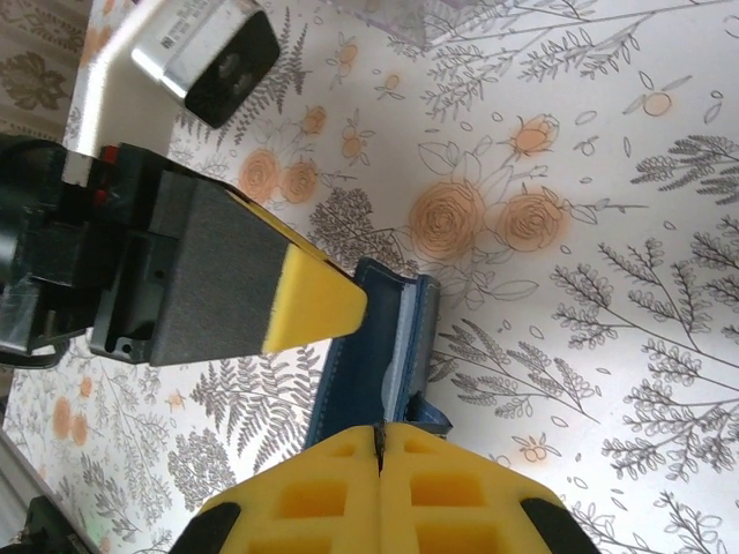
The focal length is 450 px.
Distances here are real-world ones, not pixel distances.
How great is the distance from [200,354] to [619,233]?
16.1cm

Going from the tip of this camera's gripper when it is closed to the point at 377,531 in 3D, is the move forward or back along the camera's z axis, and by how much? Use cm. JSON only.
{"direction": "back", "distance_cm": 3.6}

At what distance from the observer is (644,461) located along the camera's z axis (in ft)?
0.54

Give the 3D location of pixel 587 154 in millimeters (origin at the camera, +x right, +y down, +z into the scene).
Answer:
(90, -51, 188)

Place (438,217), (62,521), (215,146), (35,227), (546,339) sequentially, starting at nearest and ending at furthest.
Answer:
(35,227) → (546,339) → (438,217) → (215,146) → (62,521)

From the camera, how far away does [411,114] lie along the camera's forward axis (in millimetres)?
241

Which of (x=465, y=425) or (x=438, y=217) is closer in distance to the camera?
(x=465, y=425)

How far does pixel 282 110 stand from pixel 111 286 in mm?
198

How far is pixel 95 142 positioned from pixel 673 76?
0.21 meters

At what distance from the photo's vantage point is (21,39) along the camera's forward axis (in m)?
0.53

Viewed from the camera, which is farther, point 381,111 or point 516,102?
point 381,111

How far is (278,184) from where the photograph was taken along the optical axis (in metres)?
0.29

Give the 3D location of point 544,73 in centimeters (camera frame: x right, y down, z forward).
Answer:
(7.7, -9.2, 20.2)

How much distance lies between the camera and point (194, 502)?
1.006 ft

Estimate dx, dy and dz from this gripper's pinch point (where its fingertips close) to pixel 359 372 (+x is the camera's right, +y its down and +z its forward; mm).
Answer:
(-6, 0, 74)

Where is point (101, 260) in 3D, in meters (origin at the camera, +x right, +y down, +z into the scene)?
(-0.080, -0.005, 0.132)

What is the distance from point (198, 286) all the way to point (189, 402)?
0.22 meters

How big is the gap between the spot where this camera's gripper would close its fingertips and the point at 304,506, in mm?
25

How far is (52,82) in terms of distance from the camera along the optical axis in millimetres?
560

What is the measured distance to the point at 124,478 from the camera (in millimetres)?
360

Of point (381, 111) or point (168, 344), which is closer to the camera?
point (168, 344)

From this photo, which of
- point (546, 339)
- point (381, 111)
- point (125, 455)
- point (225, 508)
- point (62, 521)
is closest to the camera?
point (225, 508)

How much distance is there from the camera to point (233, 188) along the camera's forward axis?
0.595ft

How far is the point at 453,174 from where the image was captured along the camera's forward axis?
0.22 meters

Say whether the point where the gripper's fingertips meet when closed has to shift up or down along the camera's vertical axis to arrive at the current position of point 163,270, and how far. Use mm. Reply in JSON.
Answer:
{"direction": "up", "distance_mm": 38}

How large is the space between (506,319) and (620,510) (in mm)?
83

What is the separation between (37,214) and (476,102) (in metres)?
0.19
